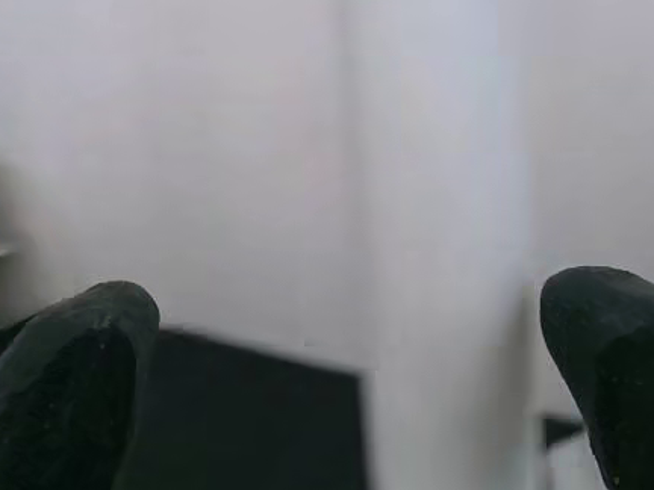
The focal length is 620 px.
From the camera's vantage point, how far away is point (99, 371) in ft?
0.244

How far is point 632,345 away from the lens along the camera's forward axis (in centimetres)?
7.8

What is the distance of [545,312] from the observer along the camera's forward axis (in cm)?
9.9

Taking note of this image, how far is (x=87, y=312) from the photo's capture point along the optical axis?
80 millimetres

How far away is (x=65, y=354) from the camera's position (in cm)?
7.1

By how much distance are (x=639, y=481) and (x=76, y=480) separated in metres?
0.066

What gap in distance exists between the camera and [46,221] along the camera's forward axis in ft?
2.736

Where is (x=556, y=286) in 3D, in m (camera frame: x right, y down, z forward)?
(0.036, 0.006, 0.098)

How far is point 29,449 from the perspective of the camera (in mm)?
62

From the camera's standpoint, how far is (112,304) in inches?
3.28

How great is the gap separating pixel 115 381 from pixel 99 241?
0.779m

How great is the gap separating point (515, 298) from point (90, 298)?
66 millimetres

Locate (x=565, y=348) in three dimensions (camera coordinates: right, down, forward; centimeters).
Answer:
(3.5, 1.5, 9.1)

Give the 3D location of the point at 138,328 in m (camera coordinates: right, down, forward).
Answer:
(-0.027, 0.012, 0.086)

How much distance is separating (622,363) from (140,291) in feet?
0.224

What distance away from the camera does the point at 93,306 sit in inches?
3.22
